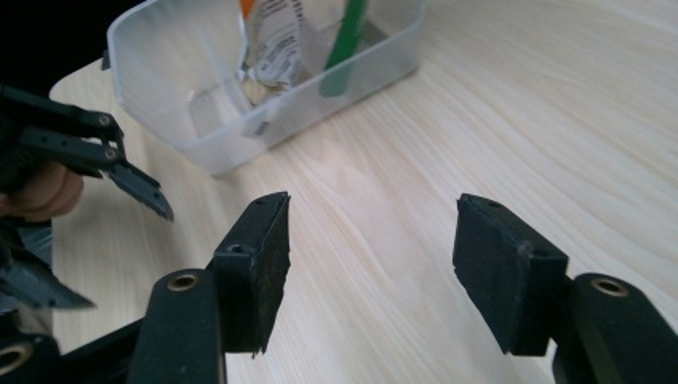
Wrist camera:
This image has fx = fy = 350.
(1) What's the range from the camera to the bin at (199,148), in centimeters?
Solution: ~25.8cm.
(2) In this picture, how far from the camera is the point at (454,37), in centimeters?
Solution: ~32.1cm.
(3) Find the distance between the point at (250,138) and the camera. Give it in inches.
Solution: ~10.8in.
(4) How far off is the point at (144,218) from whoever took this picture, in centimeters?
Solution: ~29.6cm.
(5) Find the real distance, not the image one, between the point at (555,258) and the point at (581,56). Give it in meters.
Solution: ~0.281m.
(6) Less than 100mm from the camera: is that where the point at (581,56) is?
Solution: Nope.
